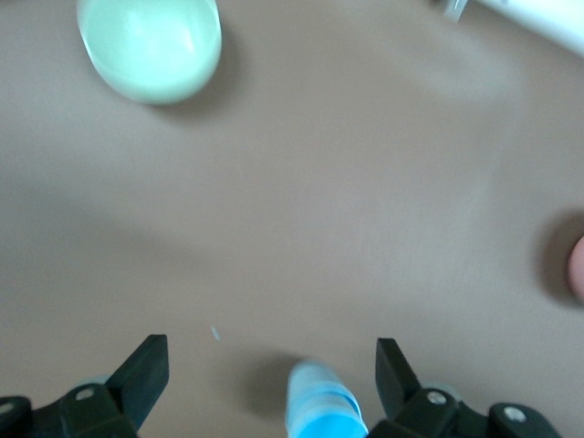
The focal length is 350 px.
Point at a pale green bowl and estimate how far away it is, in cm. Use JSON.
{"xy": [151, 45], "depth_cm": 39.8}
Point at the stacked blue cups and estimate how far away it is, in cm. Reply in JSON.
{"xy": [321, 406], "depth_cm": 32.9}
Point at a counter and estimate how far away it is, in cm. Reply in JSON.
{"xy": [365, 200], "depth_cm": 43.7}
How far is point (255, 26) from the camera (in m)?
0.42
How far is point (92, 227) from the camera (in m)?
0.41
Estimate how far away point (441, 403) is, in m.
0.10
